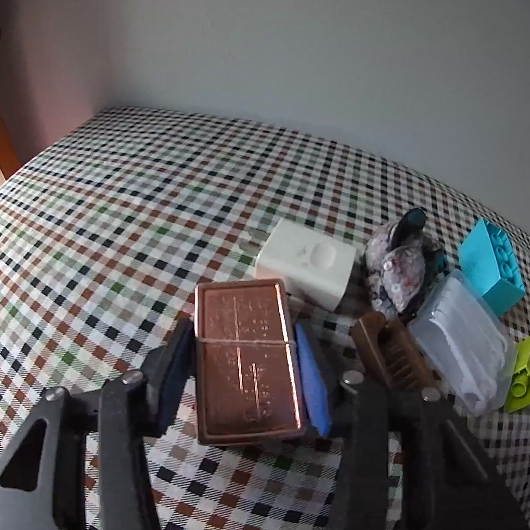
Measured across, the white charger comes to 4.5 centimetres.
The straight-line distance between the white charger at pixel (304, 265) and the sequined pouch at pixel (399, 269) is 4.7 centimetres.
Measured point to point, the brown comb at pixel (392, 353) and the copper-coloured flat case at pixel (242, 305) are 7.4 centimetres apart.
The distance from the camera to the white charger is 12.6 centimetres.
